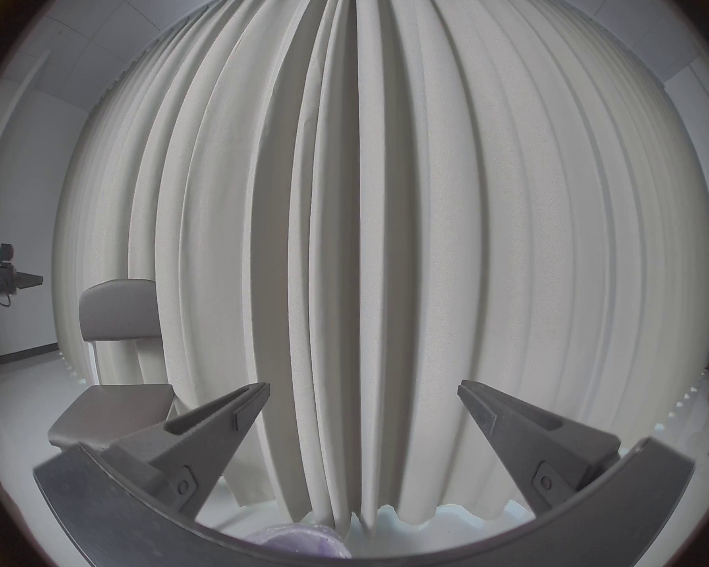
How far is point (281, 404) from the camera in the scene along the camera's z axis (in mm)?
417

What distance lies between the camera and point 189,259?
0.41 metres

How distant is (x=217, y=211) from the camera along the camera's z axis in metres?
0.43

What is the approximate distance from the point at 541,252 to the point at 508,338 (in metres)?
0.19

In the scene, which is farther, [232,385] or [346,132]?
[232,385]

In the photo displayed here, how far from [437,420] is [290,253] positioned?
451 mm

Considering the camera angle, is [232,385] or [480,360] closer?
[480,360]

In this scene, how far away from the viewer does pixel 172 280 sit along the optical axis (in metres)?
0.50

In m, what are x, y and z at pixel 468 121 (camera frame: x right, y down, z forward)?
(0.245, -0.355, 0.339)

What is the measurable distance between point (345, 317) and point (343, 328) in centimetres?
2.1

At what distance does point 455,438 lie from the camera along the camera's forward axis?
1.212 feet

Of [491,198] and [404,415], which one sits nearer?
[491,198]

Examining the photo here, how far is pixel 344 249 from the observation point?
1.222 feet

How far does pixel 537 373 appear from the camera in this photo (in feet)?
1.05

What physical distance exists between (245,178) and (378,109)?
34.7 cm

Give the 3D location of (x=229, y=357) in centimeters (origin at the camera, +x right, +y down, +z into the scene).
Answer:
(-31.5, 18.5, 45.7)

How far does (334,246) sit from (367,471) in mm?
472

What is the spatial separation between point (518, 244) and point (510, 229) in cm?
3.4

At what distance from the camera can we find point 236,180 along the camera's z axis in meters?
0.44

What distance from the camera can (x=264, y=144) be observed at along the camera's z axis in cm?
35.7

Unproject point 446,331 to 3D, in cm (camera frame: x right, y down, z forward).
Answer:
(17.3, 9.1, 36.4)
